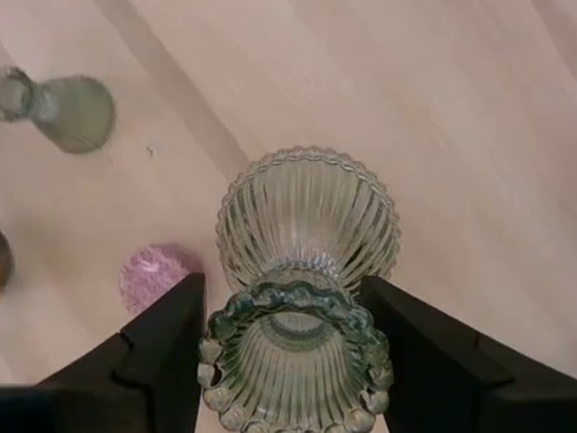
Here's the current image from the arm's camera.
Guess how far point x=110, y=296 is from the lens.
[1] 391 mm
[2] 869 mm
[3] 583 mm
1
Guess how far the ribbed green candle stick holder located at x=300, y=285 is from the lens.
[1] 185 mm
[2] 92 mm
2
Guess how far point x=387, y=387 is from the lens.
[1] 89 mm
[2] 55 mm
1
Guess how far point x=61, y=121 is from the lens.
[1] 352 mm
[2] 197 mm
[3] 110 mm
1
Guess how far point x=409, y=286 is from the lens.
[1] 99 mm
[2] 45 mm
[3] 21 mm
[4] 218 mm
4
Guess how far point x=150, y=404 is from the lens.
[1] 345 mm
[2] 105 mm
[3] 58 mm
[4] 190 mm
3
